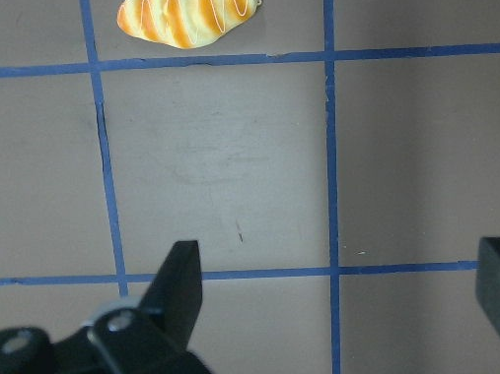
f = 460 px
Question: The toy bread roll at pixel (187,11) within 20 centimeters of the fingers' ends?
Answer: no

